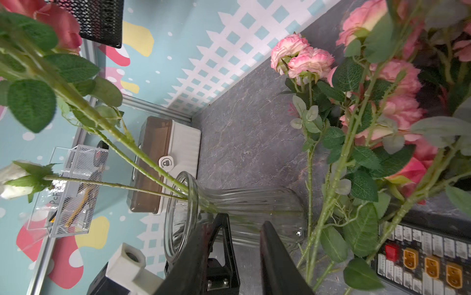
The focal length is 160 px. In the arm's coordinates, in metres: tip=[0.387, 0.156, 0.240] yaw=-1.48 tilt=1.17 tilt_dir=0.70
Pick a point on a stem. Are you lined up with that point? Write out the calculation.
Stem: pixel (332, 263)
Where the gripper would land if lowered straight down: (359, 228)
Error right in the image ~ -0.046 m
Error up in the image ~ -0.043 m
Image right, in the arm's axes = (cos(yaw), sin(yaw)) = (cos(-1.48), sin(-1.48)) = (0.091, -0.996)
Image up, in the arm's axes = (-sin(yaw), cos(yaw)) = (0.996, 0.091)
Move = error right * image right + error up * image up = -0.046 * (0.091, -0.996) + (-0.043) * (0.996, 0.091) = (-0.047, 0.042) m
Goal = tip + move = (0.387, 0.156) + (-0.047, 0.042) = (0.340, 0.198) m
Length of the move = sqrt((-0.047)**2 + 0.042**2) = 0.063 m
Lined up (within 0.02 m)? 0.063 >= 0.02, so no
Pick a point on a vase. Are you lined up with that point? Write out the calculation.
Vase: pixel (252, 206)
Where the gripper would land if lowered straight down: (359, 228)
Error right in the image ~ -0.108 m
Error up in the image ~ 0.025 m
Image right, in the arm's axes = (cos(yaw), sin(yaw)) = (cos(-1.48), sin(-1.48)) = (0.091, -0.996)
Image up, in the arm's axes = (-sin(yaw), cos(yaw)) = (0.996, 0.091)
Move = error right * image right + error up * image up = -0.108 * (0.091, -0.996) + 0.025 * (0.996, 0.091) = (0.015, 0.110) m
Goal = tip + move = (0.387, 0.156) + (0.015, 0.110) = (0.402, 0.266) m
Length of the move = sqrt(0.015**2 + 0.110**2) = 0.111 m
Lined up (within 0.02 m)? 0.111 >= 0.02, so no
